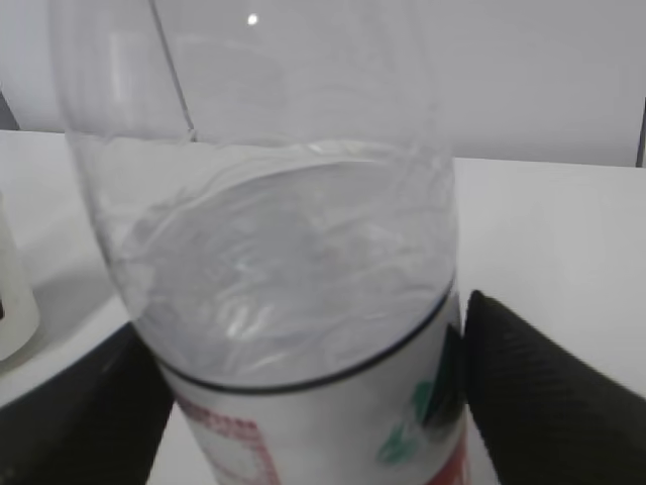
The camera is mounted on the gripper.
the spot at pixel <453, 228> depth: 0.31 m
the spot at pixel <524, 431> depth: 0.09 m
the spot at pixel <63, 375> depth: 0.09 m
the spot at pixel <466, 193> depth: 0.34 m
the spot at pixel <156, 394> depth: 0.11 m
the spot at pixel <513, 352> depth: 0.09 m
